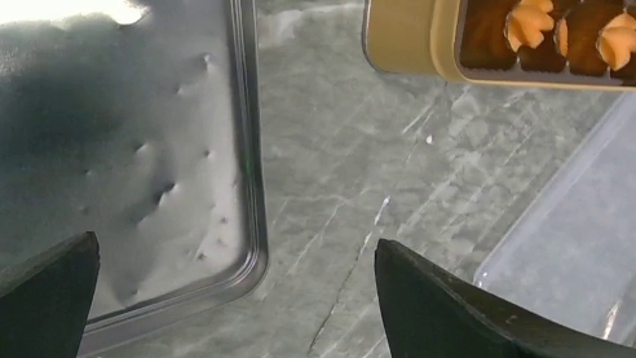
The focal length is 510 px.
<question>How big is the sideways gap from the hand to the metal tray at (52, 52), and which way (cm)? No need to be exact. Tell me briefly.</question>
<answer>Estimate: 7 cm left.</answer>
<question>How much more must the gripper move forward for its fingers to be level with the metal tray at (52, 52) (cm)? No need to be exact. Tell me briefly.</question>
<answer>8 cm ahead.</answer>
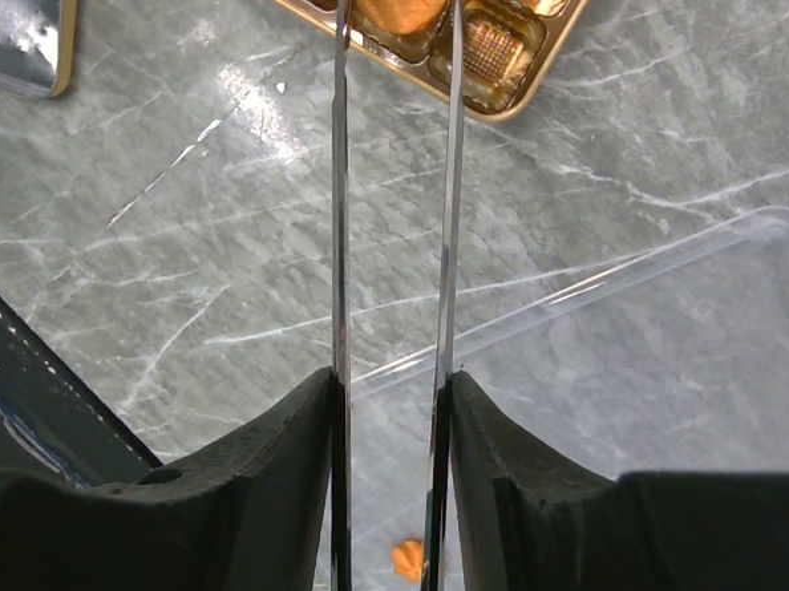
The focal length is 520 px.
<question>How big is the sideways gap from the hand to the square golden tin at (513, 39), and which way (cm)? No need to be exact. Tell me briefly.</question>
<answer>Estimate: 5 cm right.</answer>
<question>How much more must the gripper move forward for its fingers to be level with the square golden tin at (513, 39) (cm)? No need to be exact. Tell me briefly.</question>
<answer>18 cm ahead.</answer>
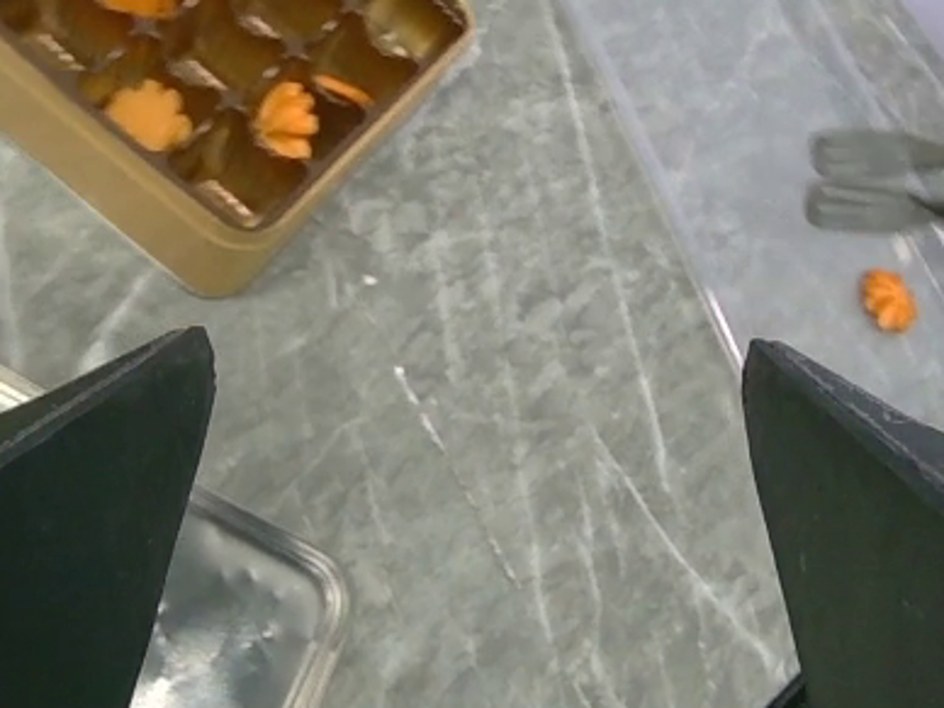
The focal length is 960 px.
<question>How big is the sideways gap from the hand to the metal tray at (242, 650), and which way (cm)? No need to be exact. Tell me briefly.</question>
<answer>Estimate: 9 cm left.</answer>
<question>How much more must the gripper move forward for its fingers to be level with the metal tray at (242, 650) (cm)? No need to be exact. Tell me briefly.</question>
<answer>2 cm ahead.</answer>
